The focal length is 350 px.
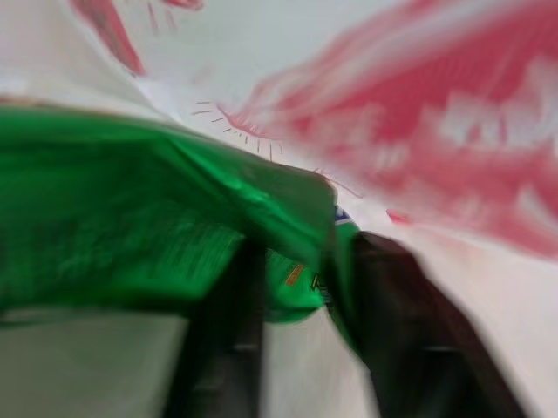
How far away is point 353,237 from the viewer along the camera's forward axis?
0.267 feet

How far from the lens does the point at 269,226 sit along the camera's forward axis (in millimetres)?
74

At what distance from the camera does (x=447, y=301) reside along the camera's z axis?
0.069m
